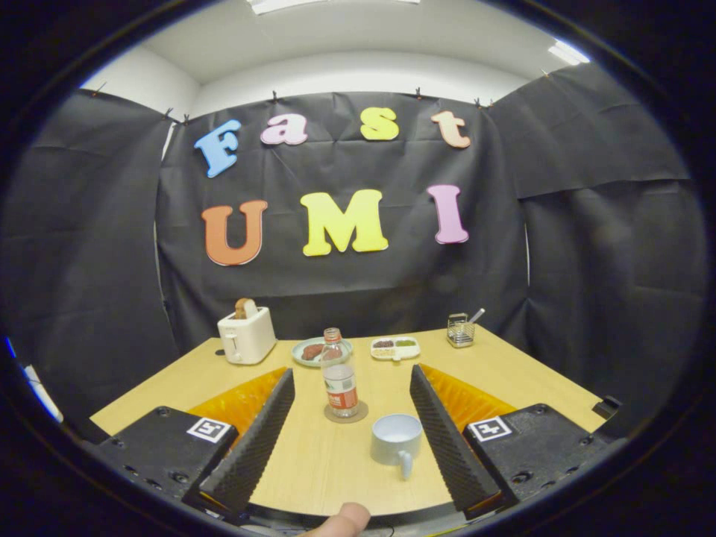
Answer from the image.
What's the depth of the uncapped bottle at pixel (338, 379) in this frame? Tell me briefly. -> 39.9 centimeters.
The surface at (502, 374) or the surface at (422, 158), farther from camera? Answer in a sentence. -> That would be the surface at (422, 158).
How far are the surface at (300, 426) and the uncapped bottle at pixel (338, 379) from each other? Tell me briefly. -> Around 16.0 centimeters, point to point.
Compute the depth of the surface at (274, 257) in camera coordinates. Tell me briefly. -> Maybe 96.9 centimeters.
